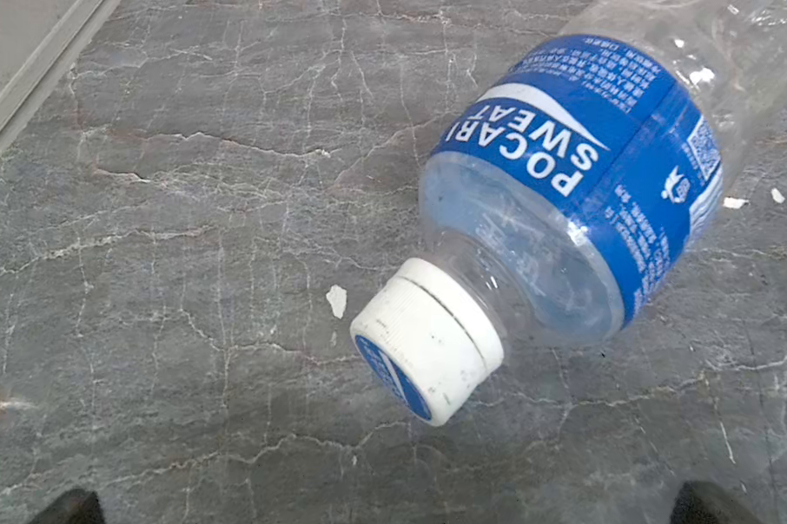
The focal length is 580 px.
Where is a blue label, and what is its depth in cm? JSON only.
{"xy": [590, 122], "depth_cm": 13.0}
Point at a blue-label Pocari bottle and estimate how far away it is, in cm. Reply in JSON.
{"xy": [572, 176], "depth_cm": 12.5}
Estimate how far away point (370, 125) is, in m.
0.221
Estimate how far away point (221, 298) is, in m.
0.183
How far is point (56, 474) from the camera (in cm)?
15.7
